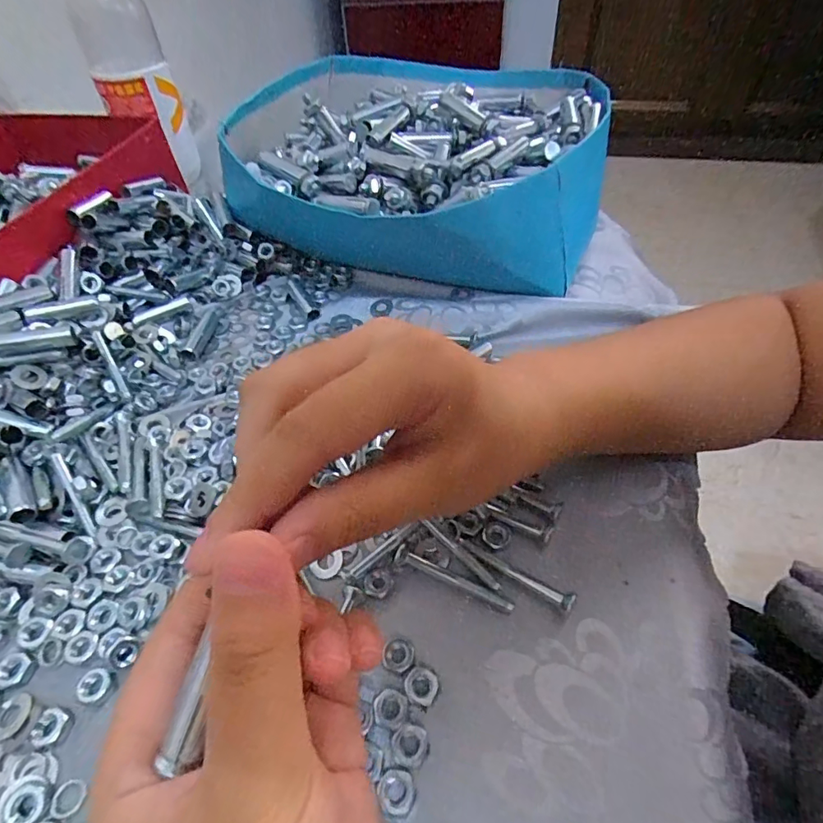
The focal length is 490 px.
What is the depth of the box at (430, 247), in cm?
40.6
